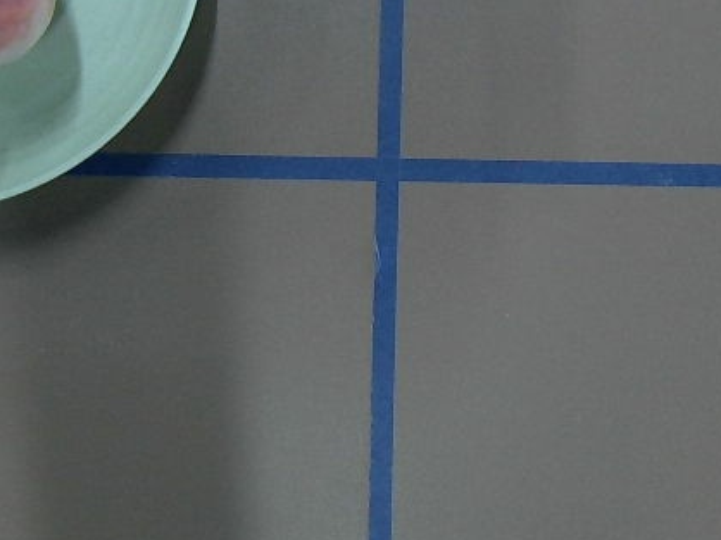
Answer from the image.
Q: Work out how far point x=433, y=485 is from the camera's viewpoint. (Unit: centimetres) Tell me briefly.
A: Seen from the camera, point x=433, y=485 lies at a depth of 35.9 centimeters.
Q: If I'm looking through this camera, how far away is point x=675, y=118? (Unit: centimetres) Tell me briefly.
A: The estimated depth of point x=675, y=118 from the camera is 35.5 centimeters.
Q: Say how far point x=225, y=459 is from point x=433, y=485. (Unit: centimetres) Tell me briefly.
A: The distance separating point x=225, y=459 and point x=433, y=485 is roughly 9.4 centimeters.
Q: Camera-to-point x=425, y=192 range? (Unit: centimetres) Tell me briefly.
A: The camera sees point x=425, y=192 at a depth of 35.2 centimeters.
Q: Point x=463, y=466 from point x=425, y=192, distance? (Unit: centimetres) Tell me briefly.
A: Measured point to point, point x=463, y=466 and point x=425, y=192 are 12.4 centimeters apart.
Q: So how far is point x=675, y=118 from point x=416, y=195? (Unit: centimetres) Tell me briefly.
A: As the crow flies, point x=675, y=118 to point x=416, y=195 is 12.1 centimeters.
